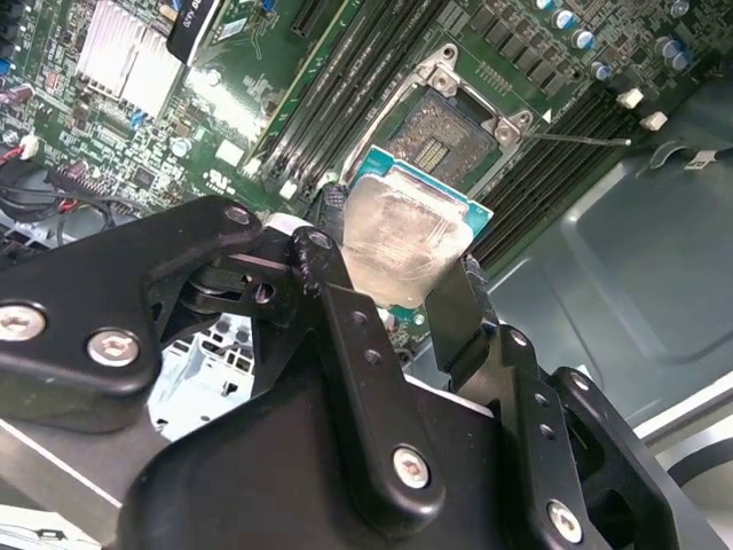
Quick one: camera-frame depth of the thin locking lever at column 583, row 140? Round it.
The thin locking lever at column 583, row 140 sits about 25 centimetres away.

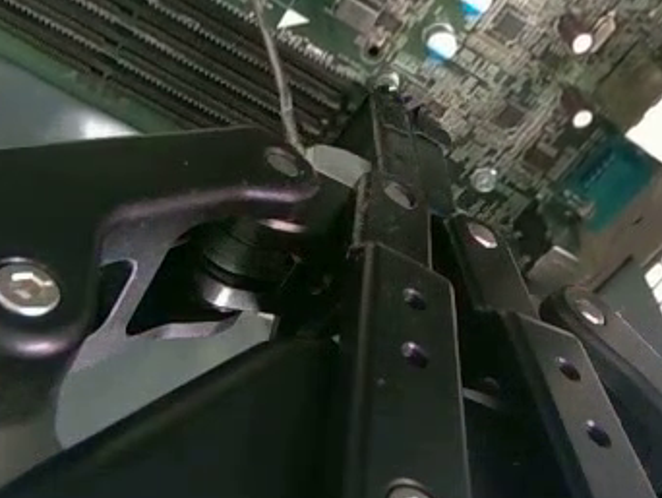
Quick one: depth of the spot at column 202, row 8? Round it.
The spot at column 202, row 8 sits about 20 centimetres away.

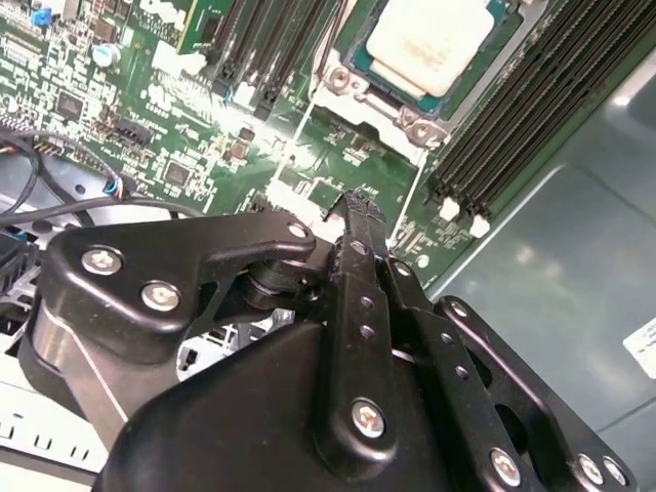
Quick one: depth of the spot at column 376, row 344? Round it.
The spot at column 376, row 344 sits about 8 centimetres away.

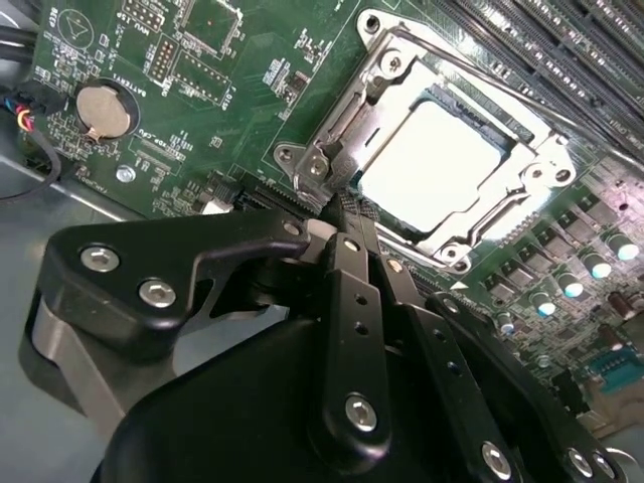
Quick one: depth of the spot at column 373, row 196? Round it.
The spot at column 373, row 196 sits about 16 centimetres away.

